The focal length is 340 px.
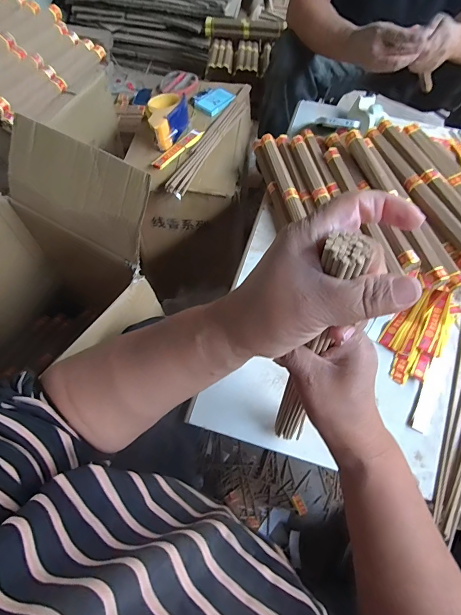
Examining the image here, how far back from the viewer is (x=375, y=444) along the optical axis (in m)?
0.239

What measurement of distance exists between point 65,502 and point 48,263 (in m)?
0.741

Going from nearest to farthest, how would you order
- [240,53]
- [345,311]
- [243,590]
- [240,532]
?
[345,311] → [243,590] → [240,532] → [240,53]

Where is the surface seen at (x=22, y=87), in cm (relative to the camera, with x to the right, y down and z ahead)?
(-44.2, -46.9, 71.8)

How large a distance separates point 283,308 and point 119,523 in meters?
0.175

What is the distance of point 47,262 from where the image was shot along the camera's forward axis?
2.708ft

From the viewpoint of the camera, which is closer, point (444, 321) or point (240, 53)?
point (444, 321)

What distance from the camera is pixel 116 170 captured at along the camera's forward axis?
1.739ft

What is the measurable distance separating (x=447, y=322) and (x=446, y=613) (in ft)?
1.290

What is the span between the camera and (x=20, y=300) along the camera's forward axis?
0.826 meters

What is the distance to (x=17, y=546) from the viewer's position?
0.169m

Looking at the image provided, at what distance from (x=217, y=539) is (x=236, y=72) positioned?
1.365m

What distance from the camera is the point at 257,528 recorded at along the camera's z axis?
0.751m

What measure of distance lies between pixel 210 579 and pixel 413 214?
24.6cm

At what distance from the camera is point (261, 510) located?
0.770 meters

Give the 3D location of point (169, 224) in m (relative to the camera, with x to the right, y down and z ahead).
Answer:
(-0.143, -0.197, 0.798)

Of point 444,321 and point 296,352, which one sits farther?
point 444,321

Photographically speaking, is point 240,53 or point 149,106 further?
point 240,53

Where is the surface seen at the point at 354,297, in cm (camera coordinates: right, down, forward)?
(6.1, -0.5, 16.6)

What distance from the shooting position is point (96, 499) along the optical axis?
8.79 inches

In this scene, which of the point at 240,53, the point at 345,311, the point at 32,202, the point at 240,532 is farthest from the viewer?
the point at 240,53

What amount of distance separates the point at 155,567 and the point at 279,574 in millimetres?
94

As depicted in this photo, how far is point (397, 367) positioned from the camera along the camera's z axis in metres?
0.483
